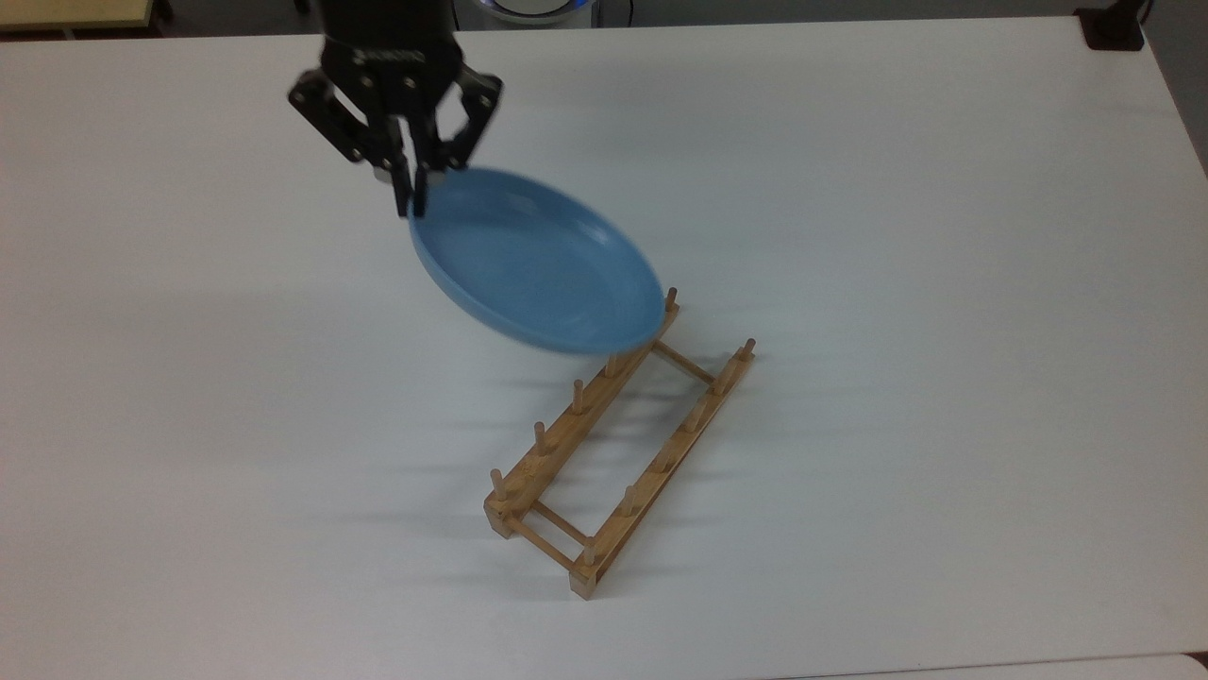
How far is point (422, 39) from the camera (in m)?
0.469
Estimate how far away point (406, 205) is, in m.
0.569
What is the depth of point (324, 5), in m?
0.458
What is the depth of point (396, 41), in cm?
46.3
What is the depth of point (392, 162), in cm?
54.0
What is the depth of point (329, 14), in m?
0.458
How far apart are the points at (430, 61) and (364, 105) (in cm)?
5.0
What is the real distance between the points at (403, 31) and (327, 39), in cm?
4.7
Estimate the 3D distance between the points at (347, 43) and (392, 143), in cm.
7.9
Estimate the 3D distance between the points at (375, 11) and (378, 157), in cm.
10.7
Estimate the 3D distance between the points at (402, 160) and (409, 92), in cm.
6.7
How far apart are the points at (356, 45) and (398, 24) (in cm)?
2.7
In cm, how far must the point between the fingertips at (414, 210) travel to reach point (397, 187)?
2.7
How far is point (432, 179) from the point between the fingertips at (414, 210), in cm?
3.3
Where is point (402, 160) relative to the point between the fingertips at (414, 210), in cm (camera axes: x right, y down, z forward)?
-0.4, -3.0, -2.0
